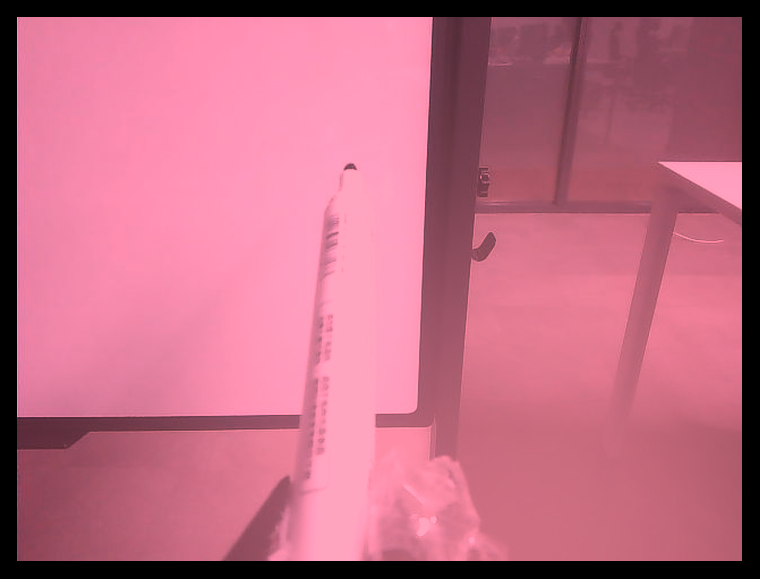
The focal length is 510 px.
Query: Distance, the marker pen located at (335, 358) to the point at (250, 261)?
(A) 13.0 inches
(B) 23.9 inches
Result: (A) 13.0 inches
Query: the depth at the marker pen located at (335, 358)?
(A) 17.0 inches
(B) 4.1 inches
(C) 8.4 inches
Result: (B) 4.1 inches
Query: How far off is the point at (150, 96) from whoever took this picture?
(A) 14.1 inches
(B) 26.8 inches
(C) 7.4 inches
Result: (A) 14.1 inches
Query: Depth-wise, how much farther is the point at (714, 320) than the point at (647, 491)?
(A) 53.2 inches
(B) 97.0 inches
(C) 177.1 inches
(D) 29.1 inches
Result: (D) 29.1 inches
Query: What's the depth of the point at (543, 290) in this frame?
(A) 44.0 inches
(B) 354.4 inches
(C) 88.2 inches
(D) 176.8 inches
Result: (C) 88.2 inches
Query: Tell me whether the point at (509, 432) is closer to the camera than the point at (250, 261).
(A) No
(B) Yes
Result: (A) No
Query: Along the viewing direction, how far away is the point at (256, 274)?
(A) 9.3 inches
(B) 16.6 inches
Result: (B) 16.6 inches
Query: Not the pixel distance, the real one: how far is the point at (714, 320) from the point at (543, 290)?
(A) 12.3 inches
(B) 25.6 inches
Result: (B) 25.6 inches
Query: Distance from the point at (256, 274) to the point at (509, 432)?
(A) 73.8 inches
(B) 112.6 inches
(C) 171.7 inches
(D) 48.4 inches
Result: (D) 48.4 inches
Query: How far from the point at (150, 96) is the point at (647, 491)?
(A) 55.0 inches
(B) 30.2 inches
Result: (A) 55.0 inches
